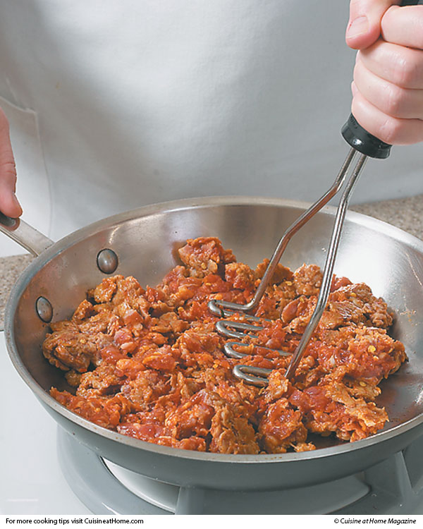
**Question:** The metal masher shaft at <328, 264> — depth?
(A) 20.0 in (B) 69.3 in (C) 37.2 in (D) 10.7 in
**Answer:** A

